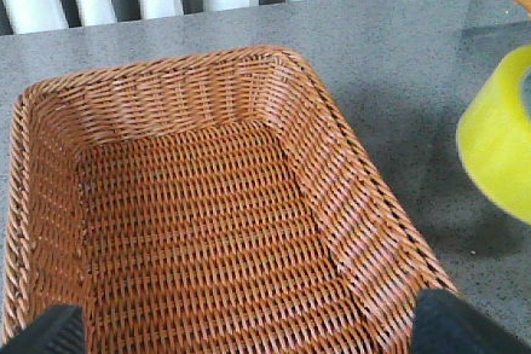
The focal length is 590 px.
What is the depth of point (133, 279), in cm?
40.5
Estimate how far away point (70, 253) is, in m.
0.406
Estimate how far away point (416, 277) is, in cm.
35.2
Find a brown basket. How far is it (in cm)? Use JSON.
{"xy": [198, 198], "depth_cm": 46.2}
